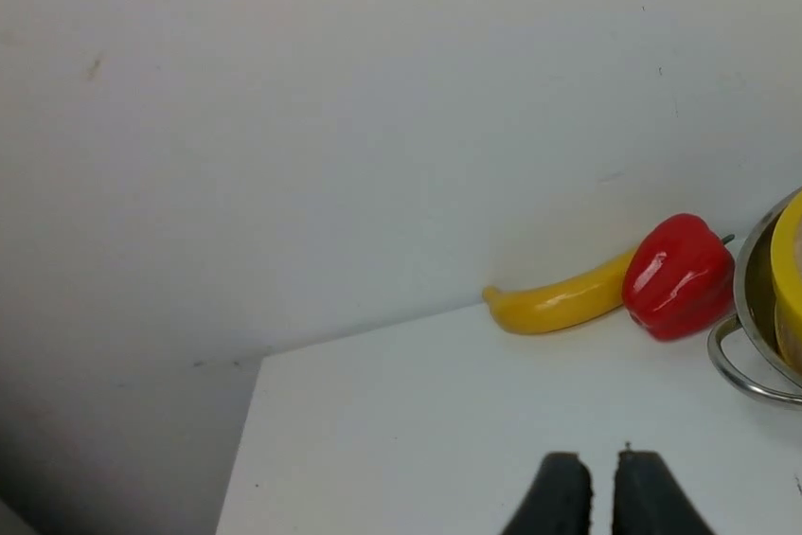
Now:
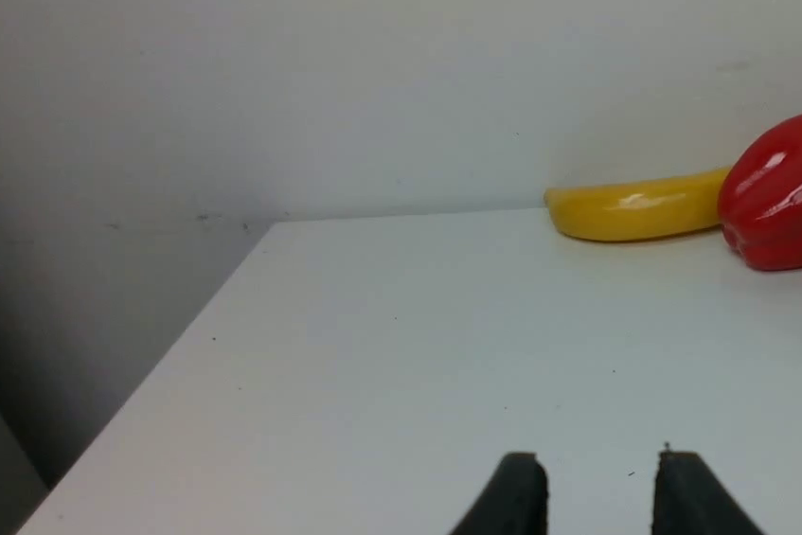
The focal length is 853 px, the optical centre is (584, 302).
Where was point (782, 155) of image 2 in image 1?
[663, 255]
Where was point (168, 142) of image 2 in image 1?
[159, 316]
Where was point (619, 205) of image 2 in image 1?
[548, 305]
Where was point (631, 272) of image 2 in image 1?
[566, 359]
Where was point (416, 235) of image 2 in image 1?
[386, 351]
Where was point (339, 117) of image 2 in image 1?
[301, 271]
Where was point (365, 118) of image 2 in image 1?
[323, 268]
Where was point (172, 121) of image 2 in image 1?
[160, 300]
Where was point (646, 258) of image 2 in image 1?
[575, 342]
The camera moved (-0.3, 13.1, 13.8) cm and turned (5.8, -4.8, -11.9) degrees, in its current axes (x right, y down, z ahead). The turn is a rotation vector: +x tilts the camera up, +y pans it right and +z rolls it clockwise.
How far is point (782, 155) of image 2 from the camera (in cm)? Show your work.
Match in image 1: (663, 255)
Lens distortion: small
Corrected for the turn = (663, 255) rotated by (-5.8, 4.8, 11.9) degrees = (735, 366)
Parallax in y = 366 − 155 = 211 px
Pixels from centre = 366 − 302 = 64 px
Depth = (focal length × move down − pixels from centre × move ahead) ÷ parallax = (853 × 13.1 − 64 × 13.8) ÷ 211 = (11174.3 − 883.2) ÷ 211 = 10291.1 ÷ 211 = 48.8 cm
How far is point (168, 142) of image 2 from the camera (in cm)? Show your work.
Match in image 1: (159, 316)
Lens distortion: small
Corrected for the turn = (159, 316) rotated by (-5.8, 4.8, 11.9) degrees = (241, 322)
Parallax in y = 322 − 142 = 180 px
Pixels from centre = 322 − 302 = 20 px
Depth = (focal length × move down − pixels from centre × move ahead) ÷ parallax = (853 × 13.1 − 20 × 13.8) ÷ 180 = (11174.3 − 276) ÷ 180 = 10898.3 ÷ 180 = 60.5 cm
